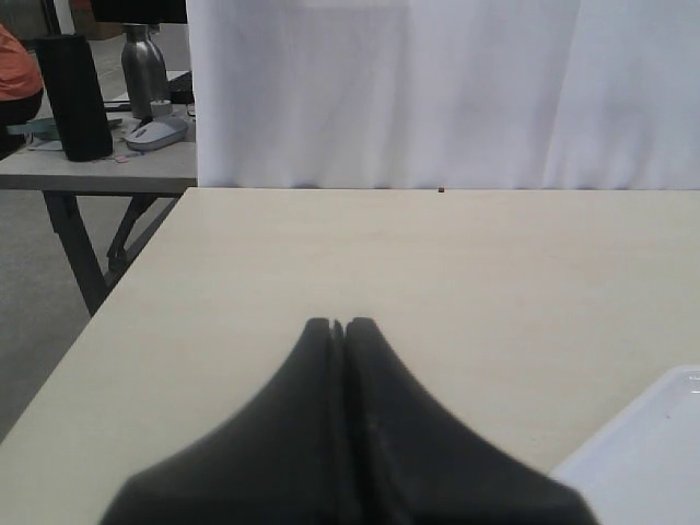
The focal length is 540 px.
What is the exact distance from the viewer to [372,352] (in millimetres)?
98

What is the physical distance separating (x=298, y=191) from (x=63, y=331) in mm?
1203

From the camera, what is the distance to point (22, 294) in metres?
1.785

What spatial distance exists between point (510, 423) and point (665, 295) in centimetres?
24.2

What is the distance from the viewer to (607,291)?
52.5 cm

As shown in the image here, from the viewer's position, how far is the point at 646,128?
69.1 centimetres

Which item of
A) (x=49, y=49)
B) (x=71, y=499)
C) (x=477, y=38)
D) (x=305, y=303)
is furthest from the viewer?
(x=49, y=49)

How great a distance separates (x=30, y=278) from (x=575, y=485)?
196.8 cm

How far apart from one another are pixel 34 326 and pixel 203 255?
1316 millimetres

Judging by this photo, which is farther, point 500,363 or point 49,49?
point 49,49

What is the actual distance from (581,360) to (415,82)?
1.291 feet

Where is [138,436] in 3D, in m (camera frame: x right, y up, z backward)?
(-0.147, -0.140, -0.382)

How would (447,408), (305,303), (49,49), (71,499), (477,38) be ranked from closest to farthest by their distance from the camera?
(71,499) < (447,408) < (305,303) < (477,38) < (49,49)

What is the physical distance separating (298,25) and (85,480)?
52.6cm

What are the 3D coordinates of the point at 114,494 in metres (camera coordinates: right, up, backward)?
(-0.146, -0.161, -0.342)

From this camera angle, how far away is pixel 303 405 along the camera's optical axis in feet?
0.257

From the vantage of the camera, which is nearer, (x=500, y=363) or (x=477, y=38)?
(x=500, y=363)

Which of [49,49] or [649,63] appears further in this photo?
[49,49]

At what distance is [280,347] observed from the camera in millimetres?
462

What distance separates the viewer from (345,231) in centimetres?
64.1

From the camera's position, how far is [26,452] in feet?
1.222

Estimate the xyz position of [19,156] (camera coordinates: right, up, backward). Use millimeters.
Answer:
(-602, 149, -998)

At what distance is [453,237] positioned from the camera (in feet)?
2.044
